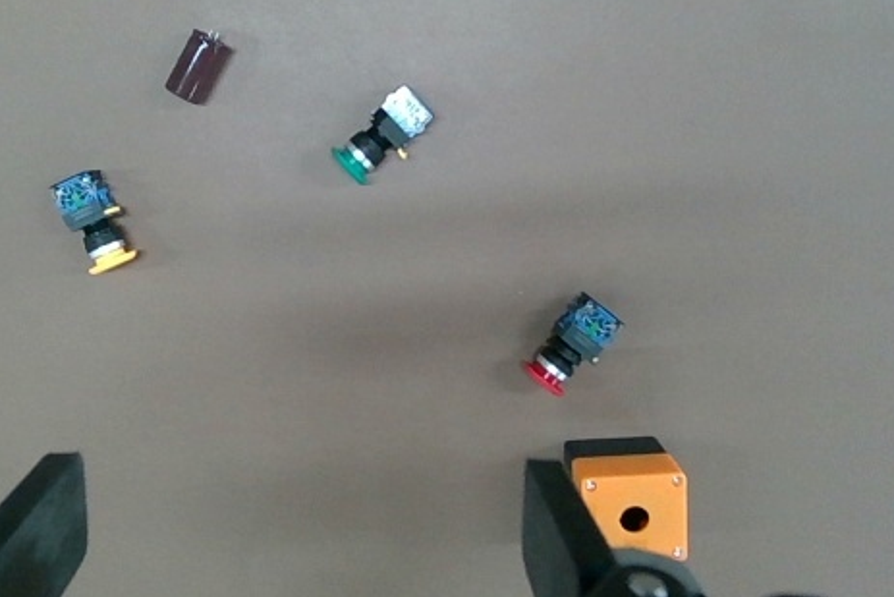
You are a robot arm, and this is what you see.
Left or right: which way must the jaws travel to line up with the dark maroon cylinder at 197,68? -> Left, judging by the image.
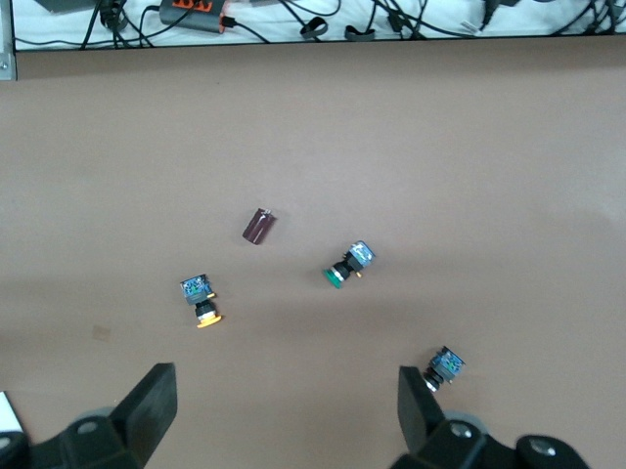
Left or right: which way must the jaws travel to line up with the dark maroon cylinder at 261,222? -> Left, judging by the image.
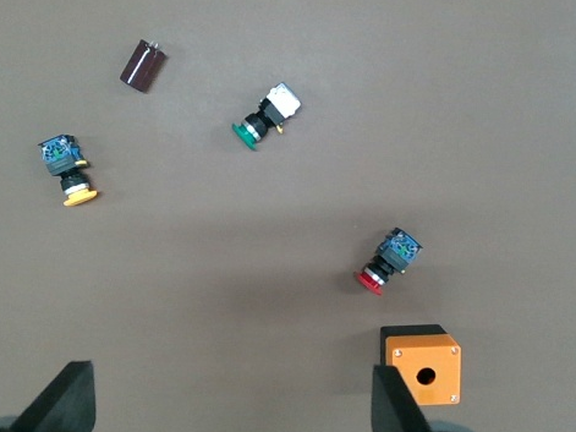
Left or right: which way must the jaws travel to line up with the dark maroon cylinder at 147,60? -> Left, judging by the image.
